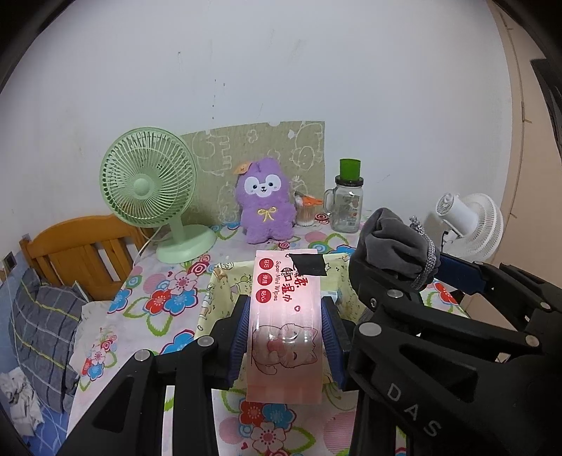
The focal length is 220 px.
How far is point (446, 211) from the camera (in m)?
0.550
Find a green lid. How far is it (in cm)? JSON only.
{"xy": [350, 167], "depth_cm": 46.4}
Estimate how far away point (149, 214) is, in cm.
37.1
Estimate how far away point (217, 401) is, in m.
0.212
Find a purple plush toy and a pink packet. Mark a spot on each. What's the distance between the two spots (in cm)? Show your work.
Purple plush toy: at (262, 190), depth ~ 50.7 cm
Pink packet: at (283, 373), depth ~ 9.5 cm
Difference in the image plane ~ 20.2 cm
Depth difference = 50.7 - 9.5 = 41.2 cm
Distance = sqrt(difference in the image plane**2 + depth difference**2) = sqrt(20.2**2 + 41.2**2) = 45.9 cm
